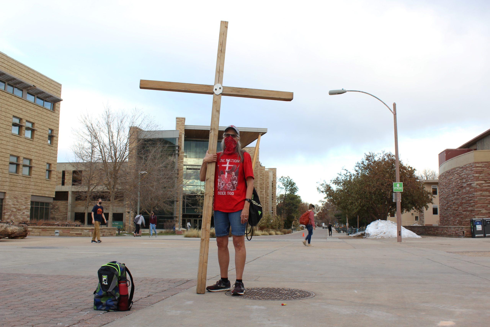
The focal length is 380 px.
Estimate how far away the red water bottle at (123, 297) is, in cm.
359.6
